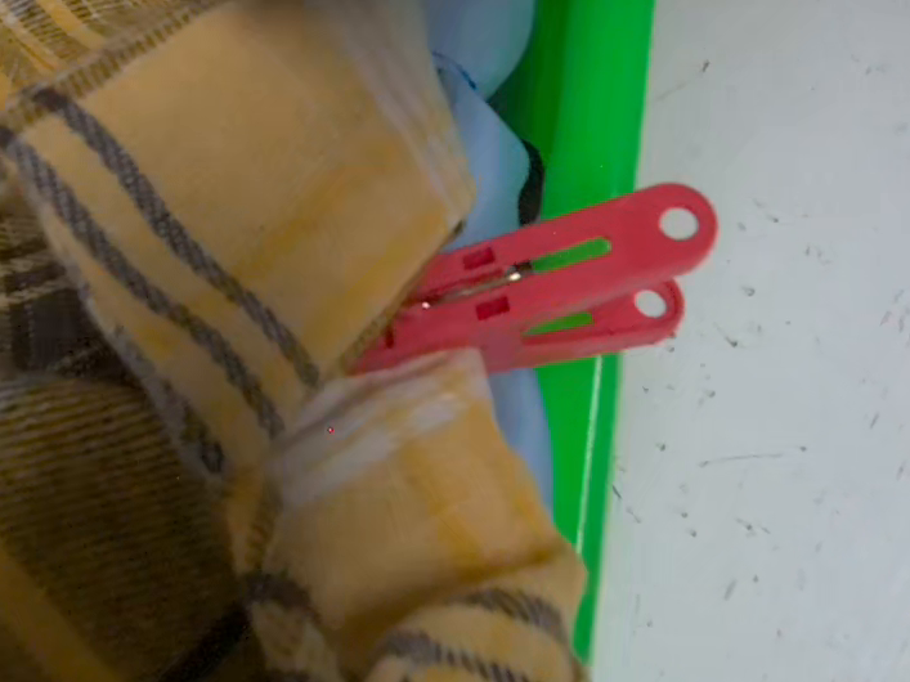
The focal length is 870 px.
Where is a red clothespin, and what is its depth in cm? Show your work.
Pixel: (551, 277)
Endpoints: (517, 230), (560, 362)
Size in the image = √((560 − 517)² + (362 − 230)²) = 139 px
True size ≈ 1.9 cm
Distance from the camera = focal length × true size / size in the image = 870 × 1.9 / 139 = 11.9 cm
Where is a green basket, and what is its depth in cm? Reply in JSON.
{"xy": [622, 9], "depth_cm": 16.8}
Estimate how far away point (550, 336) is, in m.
0.126
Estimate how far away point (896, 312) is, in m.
0.222
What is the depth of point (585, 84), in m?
0.167
